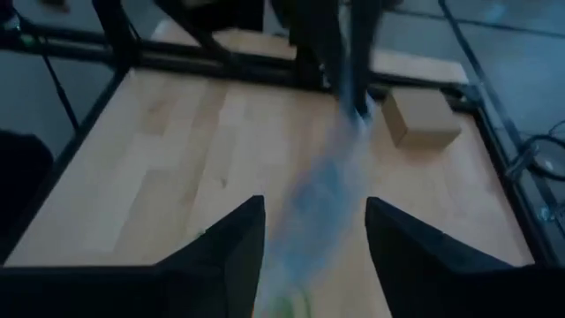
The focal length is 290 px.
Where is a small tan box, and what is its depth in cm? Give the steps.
Position in the image: (420, 119)
Endpoints: (385, 118), (455, 118)
Size in pixels = 455 - 385 = 70 px
Real size ≈ 12.4 cm
Depth = focal length * real size / size in pixels = 290 * 12.4 / 70 = 51.4 cm
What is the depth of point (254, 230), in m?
0.085
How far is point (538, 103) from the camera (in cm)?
201.7
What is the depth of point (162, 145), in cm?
47.8
